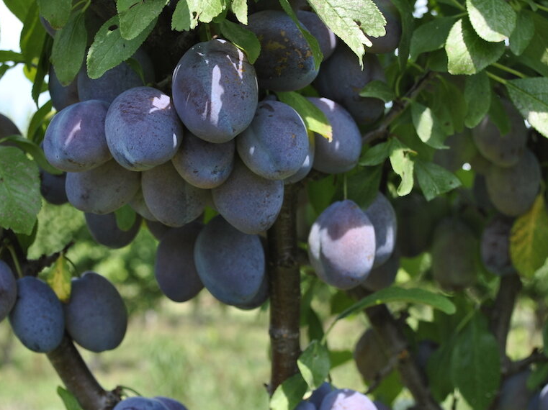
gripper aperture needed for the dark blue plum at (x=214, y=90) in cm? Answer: 3.7
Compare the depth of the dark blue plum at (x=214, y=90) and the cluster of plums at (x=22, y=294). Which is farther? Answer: cluster of plums
